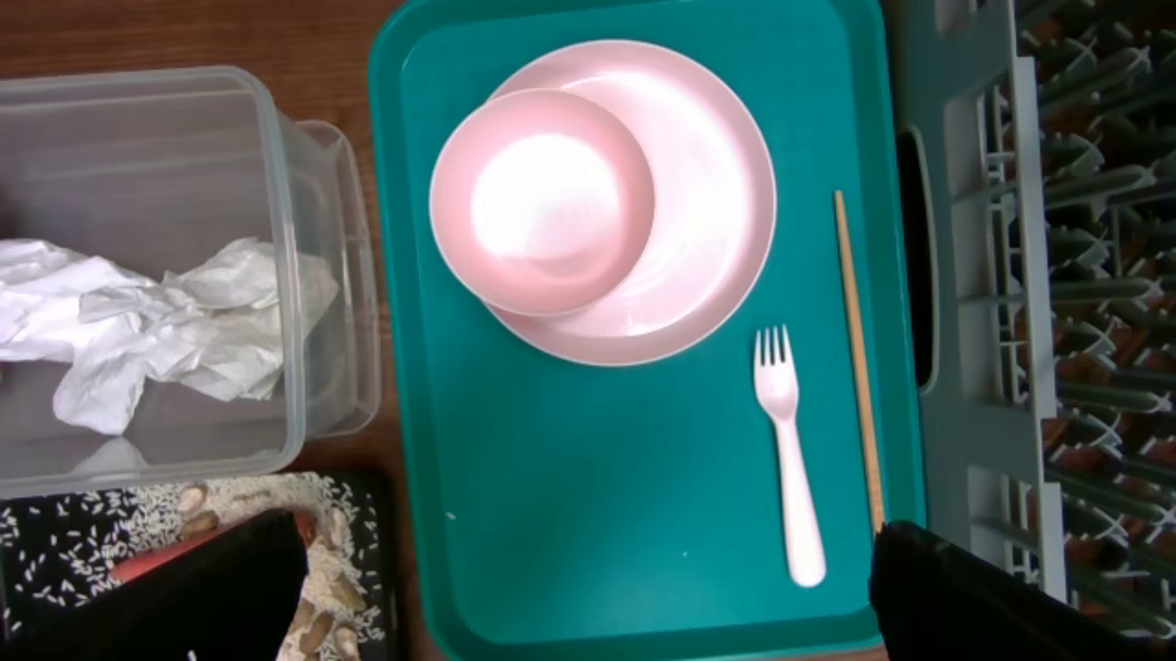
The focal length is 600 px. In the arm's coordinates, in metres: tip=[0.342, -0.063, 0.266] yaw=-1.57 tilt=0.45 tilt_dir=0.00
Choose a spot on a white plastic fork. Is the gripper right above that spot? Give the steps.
White plastic fork: pixel (791, 458)
Going straight down, the gripper lands at: (589, 385)
Offset right in the picture ≈ 0.120 m
Offset up in the picture ≈ -0.041 m
Picture right, in the arm's axes = (cos(yaw), sin(yaw)) = (cos(-1.57), sin(-1.57)) = (0.001, -1.000)
Picture up, in the arm's axes = (-sin(yaw), cos(yaw)) = (1.000, 0.001)
Move = offset right · picture right + offset up · picture up = 0.120 · (0.001, -1.000) + (-0.041) · (1.000, 0.001) = (-0.041, -0.120) m
New position = tip + move = (0.342, -0.063) + (-0.041, -0.120) = (0.301, -0.183) m
Distance to move = √((-0.041)² + (-0.120)²) = 0.127 m
Lined up (within 0.02 m)? 0.127 ≥ 0.02, so no
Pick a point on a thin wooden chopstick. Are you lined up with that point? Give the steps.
Thin wooden chopstick: pixel (859, 349)
Going straight down, the gripper lands at: (589, 385)
Offset right in the picture ≈ 0.161 m
Offset up in the picture ≈ 0.024 m
Picture right, in the arm's axes = (cos(yaw), sin(yaw)) = (cos(-1.57), sin(-1.57)) = (0.001, -1.000)
Picture up, in the arm's axes = (-sin(yaw), cos(yaw)) = (1.000, 0.001)
Move = offset right · picture right + offset up · picture up = 0.161 · (0.001, -1.000) + 0.024 · (1.000, 0.001) = (0.024, -0.161) m
New position = tip + move = (0.342, -0.063) + (0.024, -0.161) = (0.366, -0.224) m
Distance to move = √(0.024² + (-0.161)²) = 0.163 m
Lined up (within 0.02 m)? 0.163 ≥ 0.02, so no
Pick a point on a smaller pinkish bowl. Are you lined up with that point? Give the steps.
Smaller pinkish bowl: pixel (542, 199)
Going straight down, the gripper lands at: (589, 385)
Offset right in the picture ≈ -0.029 m
Offset up in the picture ≈ 0.112 m
Picture right, in the arm's axes = (cos(yaw), sin(yaw)) = (cos(-1.57), sin(-1.57)) = (0.001, -1.000)
Picture up, in the arm's axes = (-sin(yaw), cos(yaw)) = (1.000, 0.001)
Move = offset right · picture right + offset up · picture up = -0.029 · (0.001, -1.000) + 0.112 · (1.000, 0.001) = (0.112, 0.029) m
New position = tip + move = (0.342, -0.063) + (0.112, 0.029) = (0.454, -0.034) m
Distance to move = √(0.112² + 0.029²) = 0.116 m
Lined up (within 0.02 m)? 0.116 ≥ 0.02, so no
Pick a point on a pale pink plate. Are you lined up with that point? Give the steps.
Pale pink plate: pixel (708, 202)
Going straight down, the gripper lands at: (589, 385)
Offset right in the picture ≈ 0.070 m
Offset up in the picture ≈ 0.111 m
Picture right, in the arm's axes = (cos(yaw), sin(yaw)) = (cos(-1.57), sin(-1.57)) = (0.001, -1.000)
Picture up, in the arm's axes = (-sin(yaw), cos(yaw)) = (1.000, 0.001)
Move = offset right · picture right + offset up · picture up = 0.070 · (0.001, -1.000) + 0.111 · (1.000, 0.001) = (0.111, -0.070) m
New position = tip + move = (0.342, -0.063) + (0.111, -0.070) = (0.453, -0.133) m
Distance to move = √(0.111² + (-0.070)²) = 0.131 m
Lined up (within 0.02 m)? 0.131 ≥ 0.02, so no
